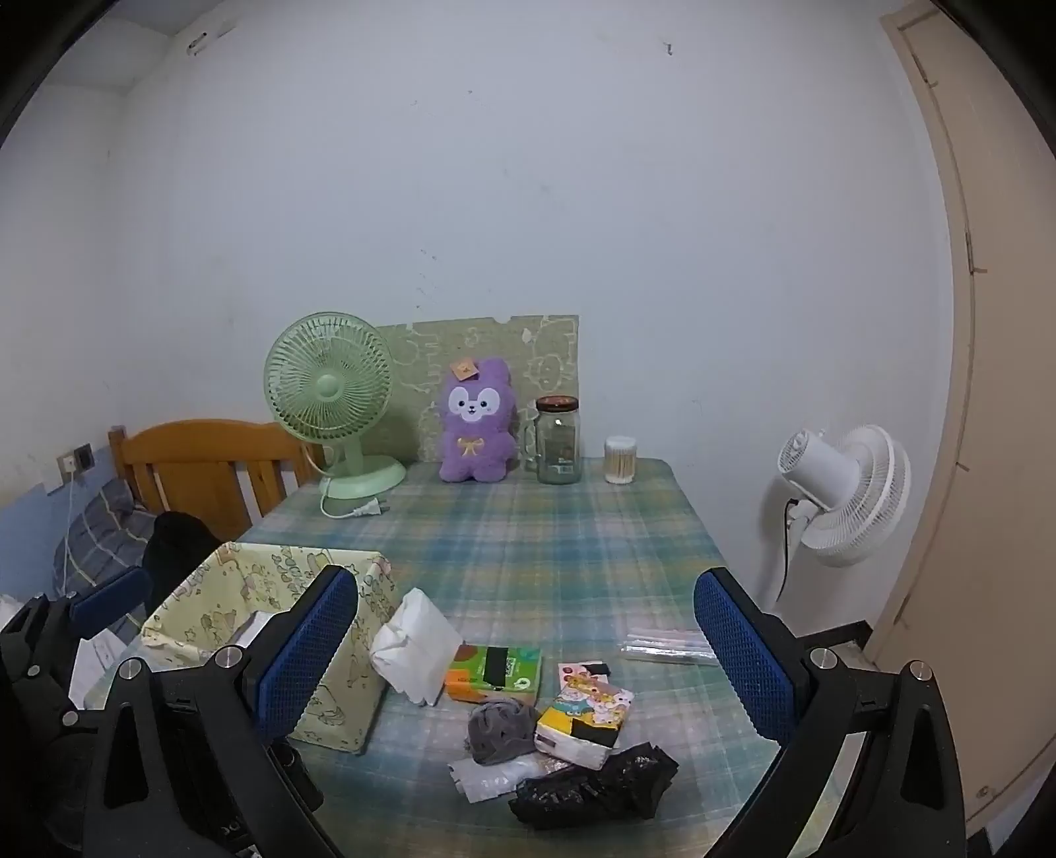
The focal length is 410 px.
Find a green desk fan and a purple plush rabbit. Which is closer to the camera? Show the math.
Green desk fan: pixel (328, 367), depth ≈ 56.2 cm
Purple plush rabbit: pixel (478, 445), depth ≈ 69.2 cm
Compare the depths: 56.2 < 69.2
Answer: green desk fan
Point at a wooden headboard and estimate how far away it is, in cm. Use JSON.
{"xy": [199, 445], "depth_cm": 82.2}
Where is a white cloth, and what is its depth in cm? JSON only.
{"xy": [412, 651], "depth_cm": 28.3}
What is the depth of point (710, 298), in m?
0.680
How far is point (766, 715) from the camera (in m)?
0.061
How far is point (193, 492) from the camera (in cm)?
87.5
